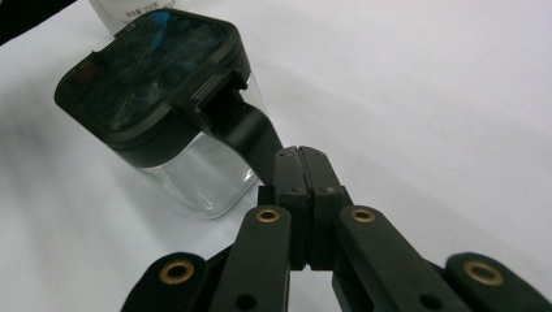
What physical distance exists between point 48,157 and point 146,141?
19.7 centimetres

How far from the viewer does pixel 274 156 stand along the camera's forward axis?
0.337 feet

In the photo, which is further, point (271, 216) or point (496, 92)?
point (496, 92)

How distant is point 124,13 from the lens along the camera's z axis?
0.953 ft

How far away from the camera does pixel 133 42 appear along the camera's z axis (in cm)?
13.5

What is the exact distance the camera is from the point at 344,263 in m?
0.071

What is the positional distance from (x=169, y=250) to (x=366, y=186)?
12.1 cm

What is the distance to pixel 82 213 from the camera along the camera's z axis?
19.7 centimetres

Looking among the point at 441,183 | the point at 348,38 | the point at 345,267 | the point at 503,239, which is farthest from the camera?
the point at 348,38

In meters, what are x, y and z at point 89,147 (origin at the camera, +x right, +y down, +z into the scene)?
(-0.155, -0.007, 0.234)

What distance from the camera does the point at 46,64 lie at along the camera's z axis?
330 millimetres

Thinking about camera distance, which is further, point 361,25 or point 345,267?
point 361,25

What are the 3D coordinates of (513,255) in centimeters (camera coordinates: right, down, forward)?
(10.8, 4.5, 12.8)

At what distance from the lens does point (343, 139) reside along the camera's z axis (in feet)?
0.597

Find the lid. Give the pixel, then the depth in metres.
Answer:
(150, 78), 0.115 metres

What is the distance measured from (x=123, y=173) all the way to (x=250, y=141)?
14.5cm

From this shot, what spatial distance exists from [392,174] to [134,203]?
0.167 m

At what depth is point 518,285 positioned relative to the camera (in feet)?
0.170
